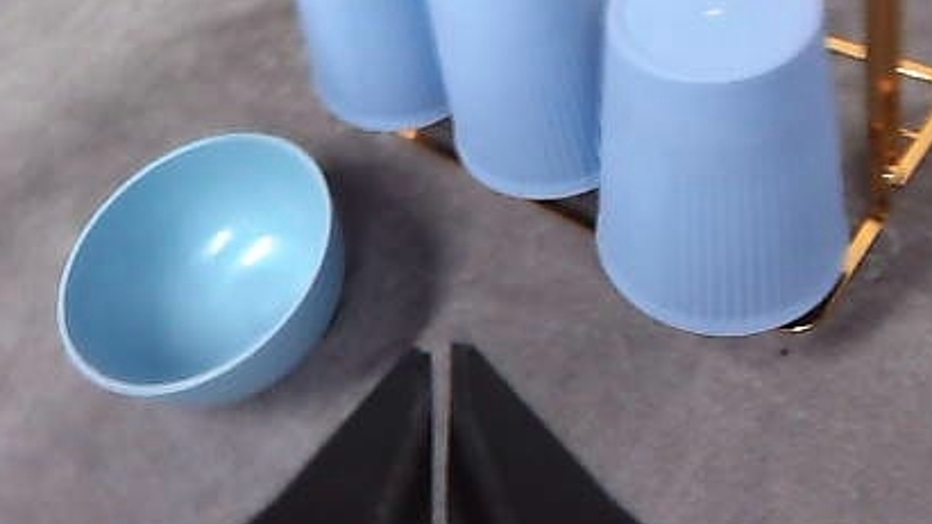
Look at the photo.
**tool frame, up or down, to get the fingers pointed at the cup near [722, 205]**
Down.

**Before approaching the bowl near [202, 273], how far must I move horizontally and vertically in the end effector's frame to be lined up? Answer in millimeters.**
104 millimeters to the left, 150 millimeters down.

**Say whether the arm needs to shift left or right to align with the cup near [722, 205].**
Right.

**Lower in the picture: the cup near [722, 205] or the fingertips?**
The fingertips.

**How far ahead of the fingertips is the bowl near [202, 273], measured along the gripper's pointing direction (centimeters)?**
Approximately 29.8 centimeters.

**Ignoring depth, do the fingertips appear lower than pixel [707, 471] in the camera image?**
No.

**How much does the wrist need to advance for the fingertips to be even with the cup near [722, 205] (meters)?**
Approximately 0.154 meters.

